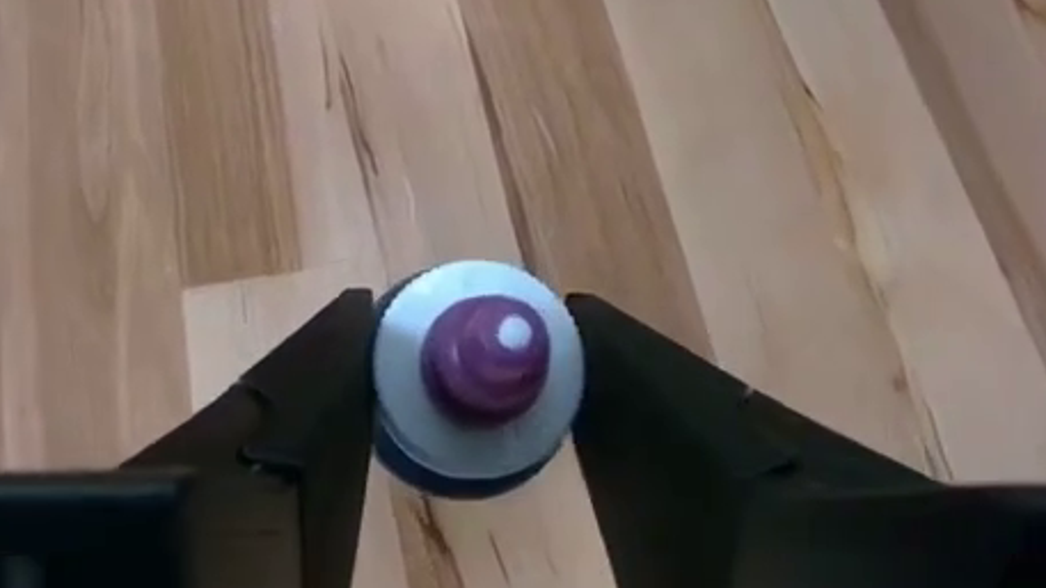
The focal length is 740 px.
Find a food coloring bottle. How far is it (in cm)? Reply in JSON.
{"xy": [477, 364], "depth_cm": 8.2}
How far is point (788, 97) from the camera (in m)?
0.217
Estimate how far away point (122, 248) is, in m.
0.191
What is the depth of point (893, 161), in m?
0.213
